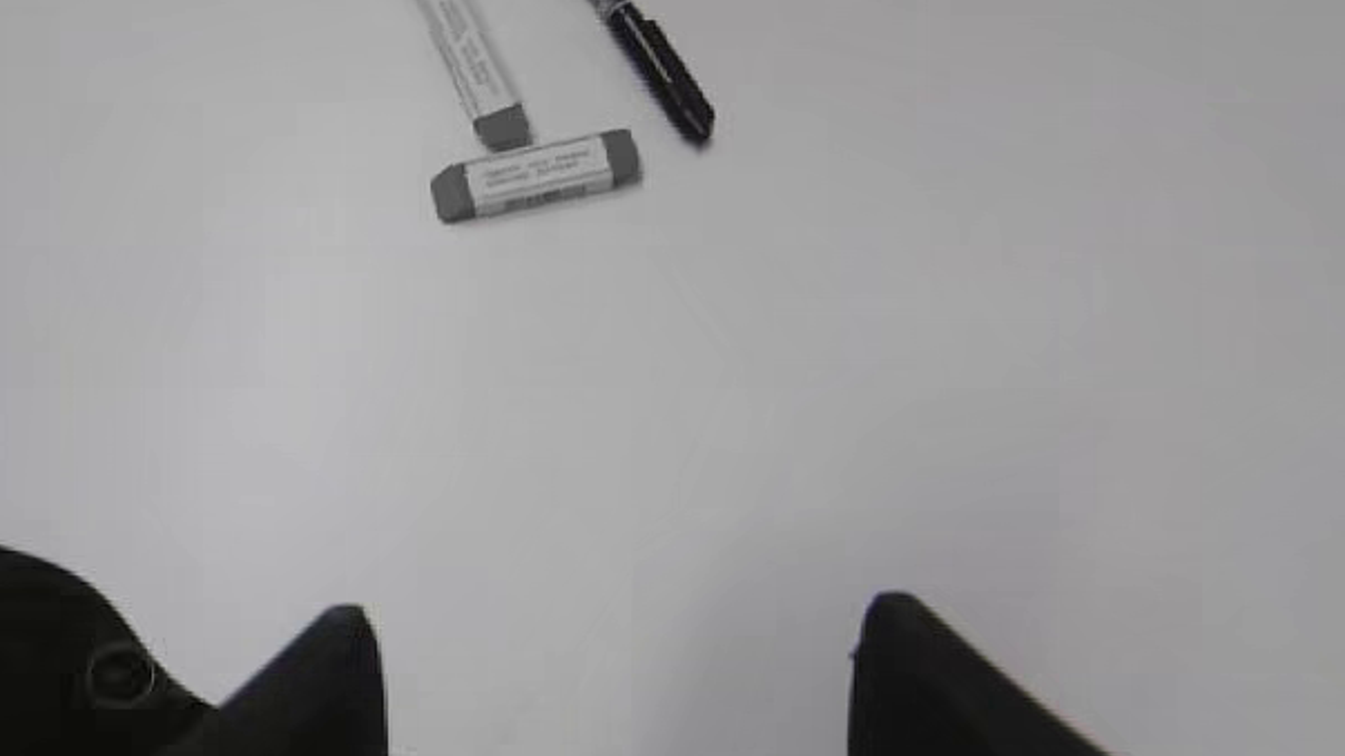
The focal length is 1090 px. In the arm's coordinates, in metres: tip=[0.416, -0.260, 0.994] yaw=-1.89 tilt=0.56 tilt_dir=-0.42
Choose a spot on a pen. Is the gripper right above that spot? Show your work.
Pen: at (672, 88)
Spot straight below the gripper: (566, 632)
Offset right in the image ≈ 0.032 m
Offset up in the image ≈ 0.170 m
Image right, in the arm's axes = (cos(yaw), sin(yaw)) = (cos(-1.89), sin(-1.89)) = (-0.314, -0.949)
Image up, in the arm's axes = (-sin(yaw), cos(yaw)) = (0.949, -0.314)
Move = offset right × image right + offset up × image up = 0.032 × (-0.314, -0.949) + 0.170 × (0.949, -0.314) = (0.151, -0.084) m
Goal = tip + move = (0.416, -0.260) + (0.151, -0.084) = (0.567, -0.344) m
Length of the move = √(0.151² + (-0.084)²) = 0.173 m
Lined up (within 0.02 m)? 0.173 ≥ 0.02, so no
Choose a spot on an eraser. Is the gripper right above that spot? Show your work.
Eraser: at (500, 183)
Spot straight below the gripper: (566, 632)
Offset right in the image ≈ -0.021 m
Offset up in the image ≈ 0.136 m
Image right, in the arm's axes = (cos(yaw), sin(yaw)) = (cos(-1.89), sin(-1.89)) = (-0.314, -0.949)
Image up, in the arm's axes = (-sin(yaw), cos(yaw)) = (0.949, -0.314)
Move = offset right × image right + offset up × image up = -0.021 × (-0.314, -0.949) + 0.136 × (0.949, -0.314) = (0.136, -0.023) m
Goal = tip + move = (0.416, -0.260) + (0.136, -0.023) = (0.552, -0.283) m
Length of the move = √(0.136² + (-0.023)²) = 0.138 m
Lined up (within 0.02 m)? 0.138 ≥ 0.02, so no
